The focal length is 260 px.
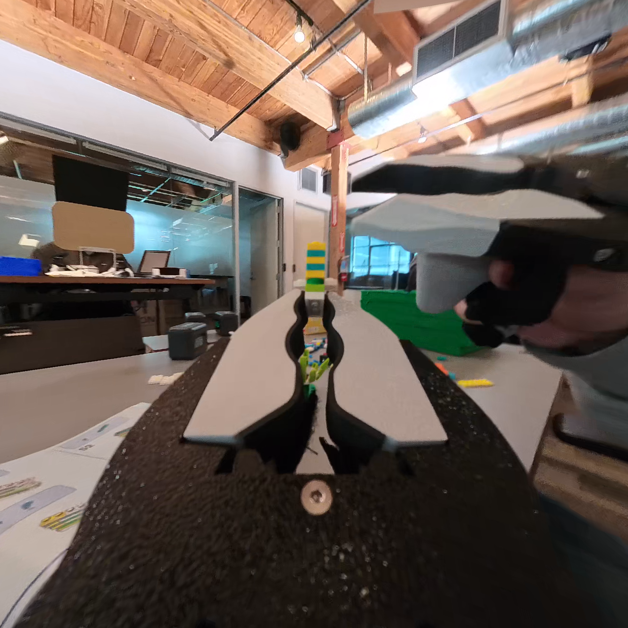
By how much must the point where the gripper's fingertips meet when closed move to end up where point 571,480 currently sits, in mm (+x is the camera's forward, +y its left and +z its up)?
(1035, -1152, -755)

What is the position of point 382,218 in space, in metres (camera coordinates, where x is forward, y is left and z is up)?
(0.110, -0.028, 0.040)

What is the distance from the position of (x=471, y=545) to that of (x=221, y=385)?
0.212 ft

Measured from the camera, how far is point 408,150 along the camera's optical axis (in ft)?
16.22

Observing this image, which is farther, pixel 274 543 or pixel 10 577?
pixel 10 577

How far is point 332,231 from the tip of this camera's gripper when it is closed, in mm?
4162

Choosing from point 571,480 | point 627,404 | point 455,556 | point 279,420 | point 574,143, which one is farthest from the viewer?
point 574,143

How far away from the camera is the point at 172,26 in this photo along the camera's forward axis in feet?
7.66

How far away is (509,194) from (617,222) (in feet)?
0.12

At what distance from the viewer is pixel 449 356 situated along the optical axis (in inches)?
22.03

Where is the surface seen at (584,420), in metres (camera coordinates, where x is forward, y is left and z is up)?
(0.321, -0.330, -0.130)

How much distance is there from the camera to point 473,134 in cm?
410.5

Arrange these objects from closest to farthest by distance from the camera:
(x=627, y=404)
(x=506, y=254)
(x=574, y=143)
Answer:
1. (x=506, y=254)
2. (x=627, y=404)
3. (x=574, y=143)

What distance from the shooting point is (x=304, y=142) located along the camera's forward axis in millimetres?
4405

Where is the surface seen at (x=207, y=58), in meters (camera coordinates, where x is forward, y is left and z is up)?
(3.115, 1.263, 3.018)

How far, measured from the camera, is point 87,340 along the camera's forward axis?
1.793 feet

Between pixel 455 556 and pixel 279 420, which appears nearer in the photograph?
pixel 455 556

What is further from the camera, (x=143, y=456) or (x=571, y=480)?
(x=571, y=480)

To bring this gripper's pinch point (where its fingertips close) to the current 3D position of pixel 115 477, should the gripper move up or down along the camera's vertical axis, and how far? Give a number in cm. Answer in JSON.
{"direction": "down", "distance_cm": 4.4}

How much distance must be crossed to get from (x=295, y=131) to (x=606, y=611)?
17.055 feet

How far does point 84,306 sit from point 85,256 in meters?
0.31

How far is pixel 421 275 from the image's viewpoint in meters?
0.13

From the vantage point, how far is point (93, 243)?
1425mm

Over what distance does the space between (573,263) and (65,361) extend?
0.72 m

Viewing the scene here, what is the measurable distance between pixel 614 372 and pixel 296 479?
22.3cm

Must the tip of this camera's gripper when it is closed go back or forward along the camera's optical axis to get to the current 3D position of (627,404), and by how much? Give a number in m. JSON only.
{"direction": "forward", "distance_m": 0.037}

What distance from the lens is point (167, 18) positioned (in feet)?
7.50
